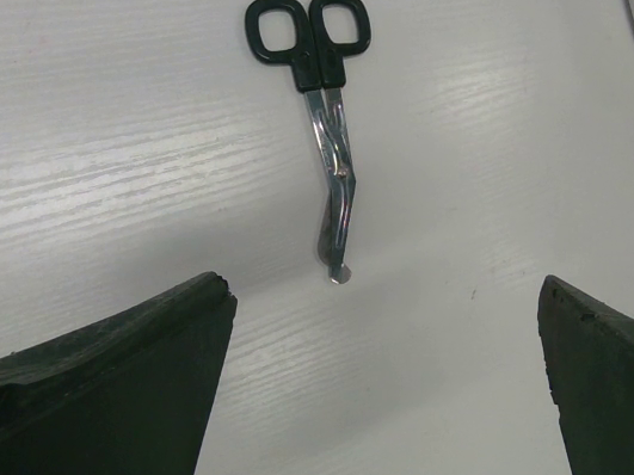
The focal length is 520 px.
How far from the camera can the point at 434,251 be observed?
282 millimetres

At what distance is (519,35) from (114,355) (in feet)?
0.935

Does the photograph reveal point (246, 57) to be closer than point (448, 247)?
Yes

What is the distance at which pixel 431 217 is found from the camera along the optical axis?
0.921 feet

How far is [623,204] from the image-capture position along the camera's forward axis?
314mm

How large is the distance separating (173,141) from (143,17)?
0.056m

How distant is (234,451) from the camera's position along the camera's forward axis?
0.261 metres

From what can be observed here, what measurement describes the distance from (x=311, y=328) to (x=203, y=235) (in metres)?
0.070

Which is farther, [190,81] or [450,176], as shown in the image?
[450,176]

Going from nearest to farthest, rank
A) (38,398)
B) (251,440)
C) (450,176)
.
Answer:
(38,398)
(251,440)
(450,176)

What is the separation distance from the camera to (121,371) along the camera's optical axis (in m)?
0.098

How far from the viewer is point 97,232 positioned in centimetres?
24.3

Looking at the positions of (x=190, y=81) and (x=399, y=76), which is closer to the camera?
(x=190, y=81)

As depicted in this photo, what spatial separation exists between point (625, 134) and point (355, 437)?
254mm

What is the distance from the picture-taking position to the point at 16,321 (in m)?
0.238

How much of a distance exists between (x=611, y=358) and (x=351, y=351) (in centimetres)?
19.2

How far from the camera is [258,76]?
256mm

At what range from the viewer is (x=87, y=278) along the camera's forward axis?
243mm

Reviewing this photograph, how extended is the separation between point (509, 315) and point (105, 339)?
24.8 cm

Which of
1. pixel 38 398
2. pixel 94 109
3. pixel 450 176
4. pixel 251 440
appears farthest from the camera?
pixel 450 176

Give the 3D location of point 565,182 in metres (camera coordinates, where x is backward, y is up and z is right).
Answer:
(-0.302, 0.034, 0.154)

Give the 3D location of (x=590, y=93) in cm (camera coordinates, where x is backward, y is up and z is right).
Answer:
(-30.4, 9.2, 17.3)

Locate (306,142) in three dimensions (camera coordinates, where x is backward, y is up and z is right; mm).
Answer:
(-263, 48, -4)
